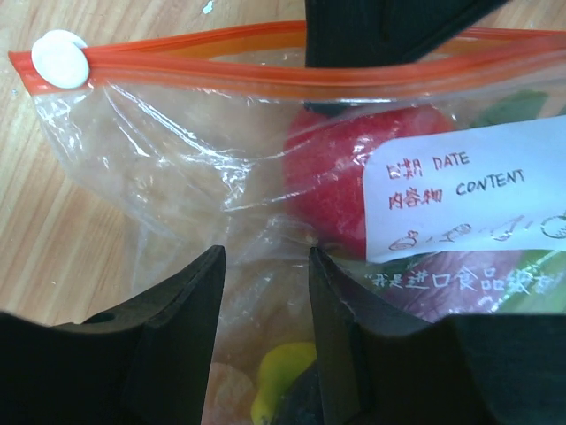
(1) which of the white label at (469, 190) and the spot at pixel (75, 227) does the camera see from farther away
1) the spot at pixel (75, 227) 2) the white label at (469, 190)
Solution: 1
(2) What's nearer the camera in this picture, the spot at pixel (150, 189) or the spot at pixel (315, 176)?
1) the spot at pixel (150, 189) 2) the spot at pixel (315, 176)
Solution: 2
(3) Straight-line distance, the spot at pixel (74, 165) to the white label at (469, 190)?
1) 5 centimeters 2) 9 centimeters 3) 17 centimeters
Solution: 3
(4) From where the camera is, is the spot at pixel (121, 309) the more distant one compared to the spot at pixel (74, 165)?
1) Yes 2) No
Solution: 2
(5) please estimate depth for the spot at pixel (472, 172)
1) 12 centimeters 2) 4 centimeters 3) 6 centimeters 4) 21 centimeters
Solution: 1
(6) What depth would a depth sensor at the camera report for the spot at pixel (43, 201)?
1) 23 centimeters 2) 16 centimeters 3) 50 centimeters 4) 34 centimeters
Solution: 2
